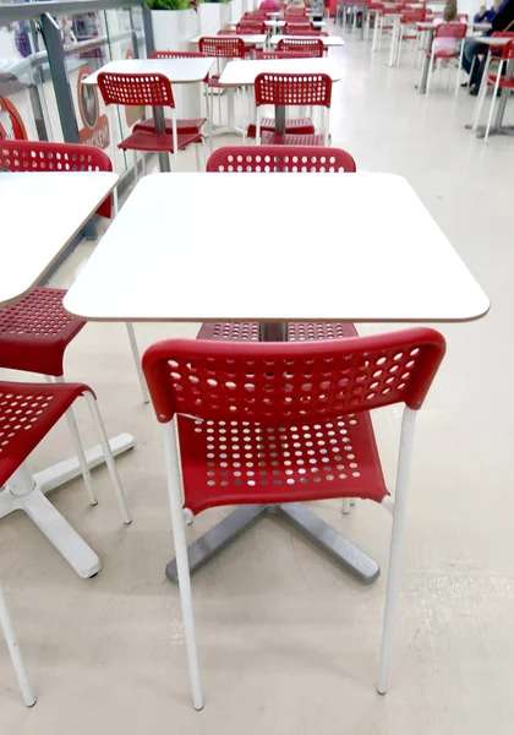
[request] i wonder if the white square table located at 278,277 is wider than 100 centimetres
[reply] No
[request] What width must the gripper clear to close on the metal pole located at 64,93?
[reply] 5.0 centimetres
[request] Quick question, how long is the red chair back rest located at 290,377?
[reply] 38.6 centimetres
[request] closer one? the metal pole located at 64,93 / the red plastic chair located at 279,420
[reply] The red plastic chair
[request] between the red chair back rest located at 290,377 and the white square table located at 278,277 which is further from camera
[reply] The white square table
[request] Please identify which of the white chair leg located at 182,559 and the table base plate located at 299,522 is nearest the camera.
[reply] The white chair leg
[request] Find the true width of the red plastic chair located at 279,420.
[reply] 40.9 centimetres
